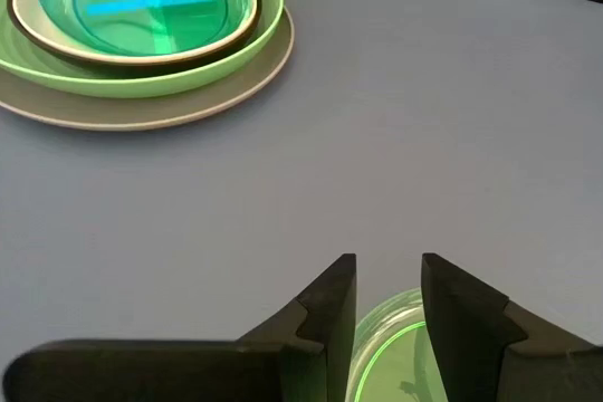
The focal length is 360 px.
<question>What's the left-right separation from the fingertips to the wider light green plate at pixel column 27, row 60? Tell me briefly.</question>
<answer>0.243 meters to the left.</answer>
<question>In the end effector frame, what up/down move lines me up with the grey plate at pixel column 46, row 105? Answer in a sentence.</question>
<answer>You need 0.035 meters up.</answer>
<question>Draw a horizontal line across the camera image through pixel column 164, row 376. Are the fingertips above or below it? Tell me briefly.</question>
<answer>In the camera image, the fingertips are above pixel column 164, row 376.</answer>
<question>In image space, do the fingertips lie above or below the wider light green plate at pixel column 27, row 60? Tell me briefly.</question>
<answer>In the picture, the fingertips are below the wider light green plate at pixel column 27, row 60.</answer>
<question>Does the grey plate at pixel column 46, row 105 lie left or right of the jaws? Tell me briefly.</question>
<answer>Easy: left.</answer>
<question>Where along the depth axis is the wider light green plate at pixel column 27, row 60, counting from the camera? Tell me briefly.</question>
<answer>0.254 meters from the camera.</answer>
